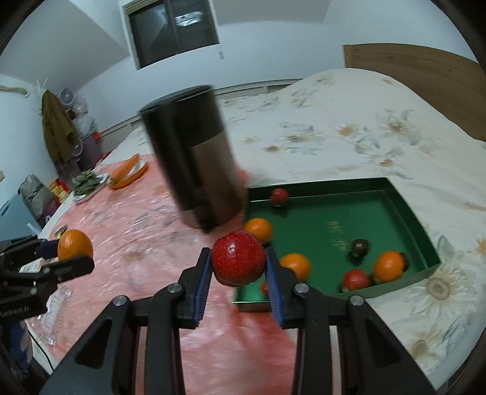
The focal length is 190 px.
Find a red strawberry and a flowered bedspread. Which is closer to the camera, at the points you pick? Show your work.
Red strawberry: at (237, 254), depth ≈ 10.1 cm
Flowered bedspread: at (348, 122), depth ≈ 52.3 cm
Compare the depths: 10.1 < 52.3
Closer: red strawberry
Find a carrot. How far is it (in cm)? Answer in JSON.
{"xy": [125, 167], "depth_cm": 57.4}
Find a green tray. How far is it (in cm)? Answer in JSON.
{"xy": [324, 215], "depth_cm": 29.6}
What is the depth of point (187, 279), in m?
0.086
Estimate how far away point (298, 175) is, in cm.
39.4
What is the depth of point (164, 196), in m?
0.436
